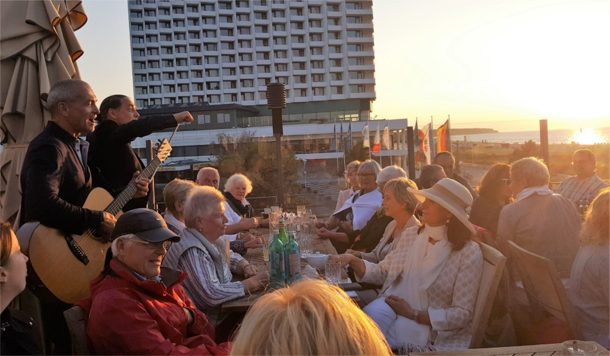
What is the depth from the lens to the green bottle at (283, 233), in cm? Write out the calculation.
Opposite edges: (279, 220), (285, 245)
Physical size across the line of sight ≈ 18.1 cm
Size in the image = √((285 - 279)² + (245 - 220)²) = 26 px
Focal length ≈ 460 px
Distance from the camera = focal length · physical size / size in the image = 460 · 18.1 / 26 = 320.2 cm
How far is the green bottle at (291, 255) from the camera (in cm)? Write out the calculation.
Opposite edges: (291, 232), (292, 282)
Physical size across the line of sight ≈ 31.4 cm
Size in the image = √((292 - 291)² + (282 - 232)²) = 50 px
Distance from the camera = focal length · physical size / size in the image = 460 · 31.4 / 50 = 288.9 cm
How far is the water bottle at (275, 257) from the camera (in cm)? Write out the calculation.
Opposite edges: (275, 233), (277, 288)
Physical size across the line of sight ≈ 34.7 cm
Size in the image = √((277 - 275)² + (288 - 233)²) = 55 px
Distance from the camera = focal length · physical size / size in the image = 460 · 34.7 / 55 = 290.2 cm
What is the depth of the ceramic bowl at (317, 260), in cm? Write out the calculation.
Opposite edges: (304, 257), (329, 257)
Physical size across the line of sight ≈ 17.6 cm
Size in the image = 329 - 304 = 25 px
Distance from the camera = focal length · physical size / size in the image = 460 · 17.6 / 25 = 323.8 cm
